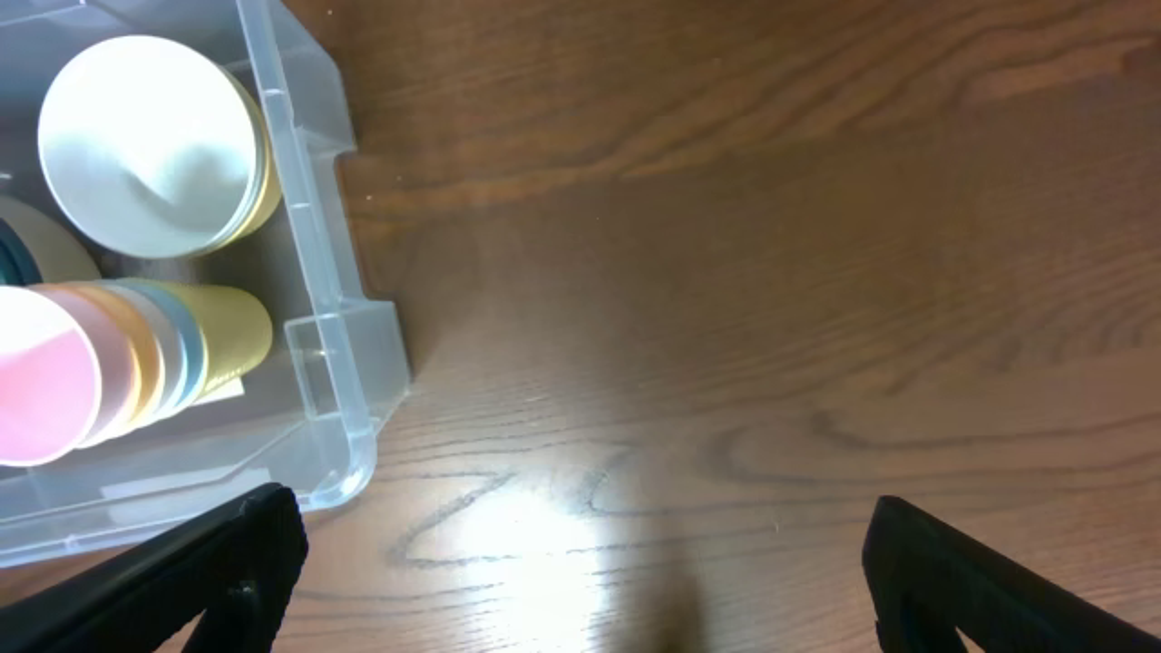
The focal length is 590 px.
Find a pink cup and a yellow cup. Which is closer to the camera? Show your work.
Pink cup: at (49, 369), depth ≈ 24.2 cm
Yellow cup: at (231, 316), depth ≈ 34.5 cm
Depths: 24.2 < 34.5
Answer: pink cup
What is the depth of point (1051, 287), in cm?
38.7
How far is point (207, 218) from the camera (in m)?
0.35
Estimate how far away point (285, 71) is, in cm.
25.8
